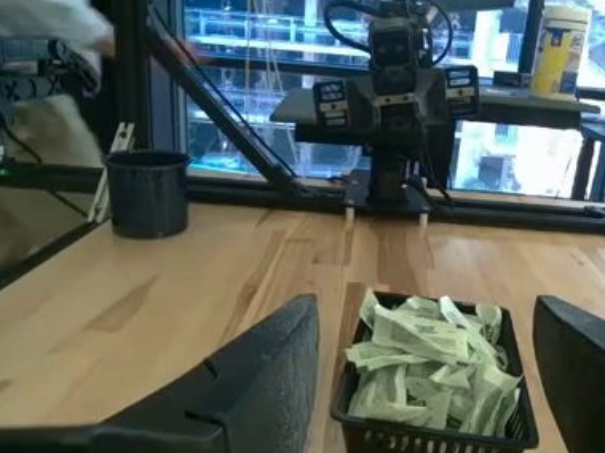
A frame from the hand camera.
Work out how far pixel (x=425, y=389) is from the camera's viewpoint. Roughly 30.4 cm
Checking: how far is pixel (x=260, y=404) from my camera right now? Roughly 7.2 cm
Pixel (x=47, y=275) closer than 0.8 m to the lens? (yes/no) Yes
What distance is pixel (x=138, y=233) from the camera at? Roughly 65.3 cm
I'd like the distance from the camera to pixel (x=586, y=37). Roughly 118.6 cm
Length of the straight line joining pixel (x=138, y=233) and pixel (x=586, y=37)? Roughly 114.3 cm
